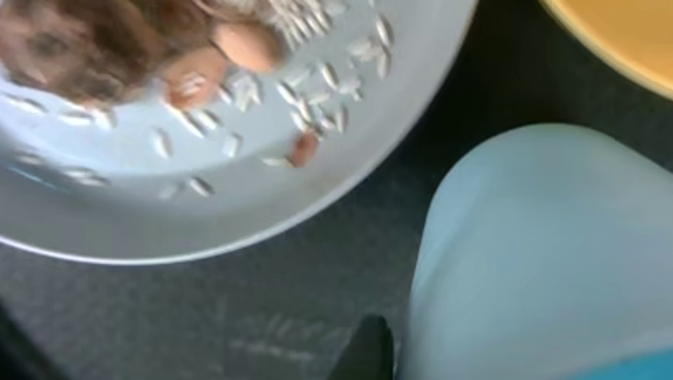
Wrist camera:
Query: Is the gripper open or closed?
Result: Can't tell; its jaws aren't clearly visible
Query: Range to the grey round plate near (55, 181)?
Result: 16.6 cm
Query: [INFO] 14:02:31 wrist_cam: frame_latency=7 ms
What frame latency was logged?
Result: The logged frame latency was 7 ms.
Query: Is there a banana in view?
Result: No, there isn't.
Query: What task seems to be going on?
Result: Possibly handling tableware or clearing food
Query: What's the depth of the small light-blue cup near (620, 263) in this frame?
Result: 7.1 cm
